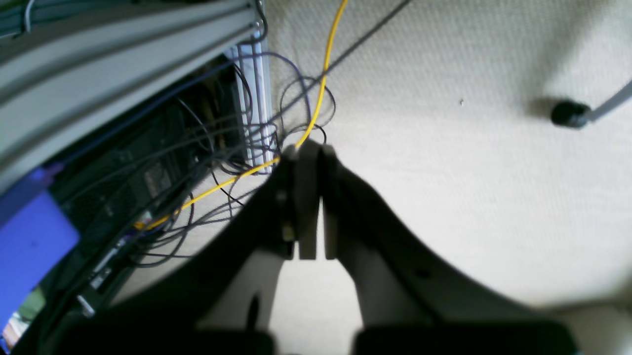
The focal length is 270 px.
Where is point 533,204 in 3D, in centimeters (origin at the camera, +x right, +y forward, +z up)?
(60.2, 74.7, -7.5)

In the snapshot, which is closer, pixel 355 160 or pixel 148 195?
pixel 148 195

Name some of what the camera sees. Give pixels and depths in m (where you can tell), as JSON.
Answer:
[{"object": "yellow cable", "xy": [316, 113]}, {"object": "chair caster", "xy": [568, 113], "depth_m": 0.561}]

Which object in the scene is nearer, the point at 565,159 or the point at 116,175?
the point at 116,175

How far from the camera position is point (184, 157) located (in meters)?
0.570

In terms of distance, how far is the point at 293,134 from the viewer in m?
0.667

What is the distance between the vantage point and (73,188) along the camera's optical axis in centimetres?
35.4

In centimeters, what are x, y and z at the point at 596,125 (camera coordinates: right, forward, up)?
(63.0, 60.0, 11.7)

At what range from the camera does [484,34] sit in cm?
50.9

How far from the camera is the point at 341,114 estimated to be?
630 mm

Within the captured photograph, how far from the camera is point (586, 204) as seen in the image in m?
0.733

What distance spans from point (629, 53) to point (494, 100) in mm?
241

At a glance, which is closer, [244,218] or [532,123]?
[244,218]

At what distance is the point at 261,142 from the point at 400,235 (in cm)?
59.9

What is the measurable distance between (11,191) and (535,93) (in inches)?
30.69

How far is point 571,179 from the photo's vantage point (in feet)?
2.260

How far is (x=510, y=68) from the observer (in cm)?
54.2

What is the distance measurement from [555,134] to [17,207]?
0.861 m
